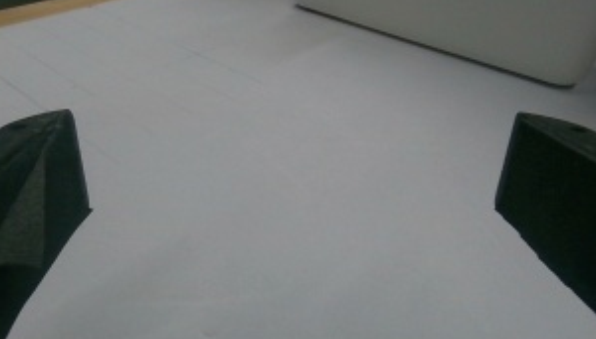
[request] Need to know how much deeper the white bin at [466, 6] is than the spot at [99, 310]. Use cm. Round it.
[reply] approximately 17 centimetres
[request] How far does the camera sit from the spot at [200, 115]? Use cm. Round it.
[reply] approximately 26 centimetres
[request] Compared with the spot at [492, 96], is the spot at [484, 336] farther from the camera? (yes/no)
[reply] no
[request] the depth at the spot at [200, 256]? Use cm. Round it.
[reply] approximately 18 centimetres
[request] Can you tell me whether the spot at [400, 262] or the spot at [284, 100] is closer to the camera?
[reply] the spot at [400, 262]
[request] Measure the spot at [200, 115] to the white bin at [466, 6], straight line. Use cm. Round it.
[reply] approximately 22 centimetres
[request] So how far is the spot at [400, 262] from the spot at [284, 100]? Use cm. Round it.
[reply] approximately 14 centimetres
